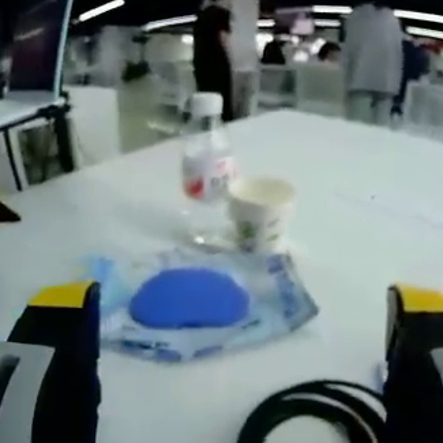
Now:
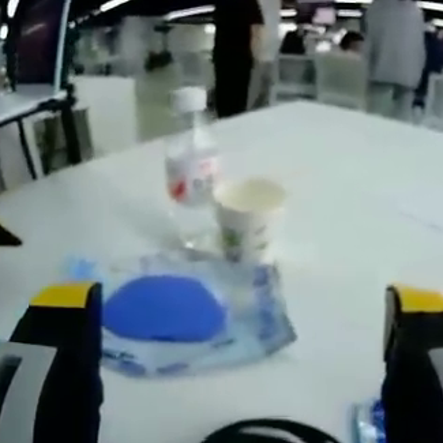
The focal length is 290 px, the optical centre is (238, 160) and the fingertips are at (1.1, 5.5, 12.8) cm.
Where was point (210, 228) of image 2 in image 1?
[221, 224]
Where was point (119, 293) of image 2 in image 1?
[144, 287]
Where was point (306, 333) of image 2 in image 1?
[325, 308]
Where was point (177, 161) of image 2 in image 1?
[195, 160]
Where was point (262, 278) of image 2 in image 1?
[276, 266]
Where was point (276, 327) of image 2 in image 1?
[298, 305]
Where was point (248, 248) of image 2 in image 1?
[262, 240]
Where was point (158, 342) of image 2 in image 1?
[187, 329]
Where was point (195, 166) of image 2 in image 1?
[212, 165]
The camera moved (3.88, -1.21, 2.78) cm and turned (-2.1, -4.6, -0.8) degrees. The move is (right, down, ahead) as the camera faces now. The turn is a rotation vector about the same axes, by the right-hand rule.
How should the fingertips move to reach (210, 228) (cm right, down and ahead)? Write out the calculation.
In image 1: (221, 224)
Lens distortion: small
Corrected for the turn = (221, 224) rotated by (2.1, 4.6, 0.8) degrees = (244, 213)
Parallax in x = 244 − 210 = 34 px
Pixels from centre = 244 − 238 = 6 px
Depth = (focal length × move right − pixels from centre × move ahead) ÷ parallax = (290 × 3.88 − 6 × 2.78) ÷ 34 = (1125.2 − 16.68) ÷ 34 = 1108.52 ÷ 34 = 32.6 cm
Right of the camera ≈ -3.2 cm
Down from the camera ≈ 7.8 cm
Offset = (right, down, depth) − fingertips = (-3.2, 7.8, 32.6) − (1.1, 5.5, 12.8) = (-4.3, 2.3, 19.8) cm
Would the fingertips close on that exact spot? no
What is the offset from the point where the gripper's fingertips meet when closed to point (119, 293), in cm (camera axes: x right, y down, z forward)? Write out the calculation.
In image 1: (144, 287)
Lens distortion: too large to triangulate
Estimated depth ≈ 23.5 cm
Right of the camera ≈ -11.2 cm
Down from the camera ≈ 12.5 cm
Offset = (right, down, depth) − fingertips = (-11.2, 12.5, 23.5) − (1.1, 5.5, 12.8) = (-12.3, 7.0, 10.7) cm
Would the fingertips close on that exact spot? no
